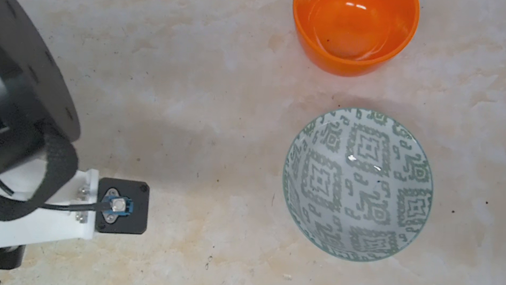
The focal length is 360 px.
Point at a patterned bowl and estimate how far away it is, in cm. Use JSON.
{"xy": [357, 166], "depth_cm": 31.2}
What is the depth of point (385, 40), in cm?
33.3
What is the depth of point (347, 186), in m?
0.315
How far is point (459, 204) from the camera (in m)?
0.323
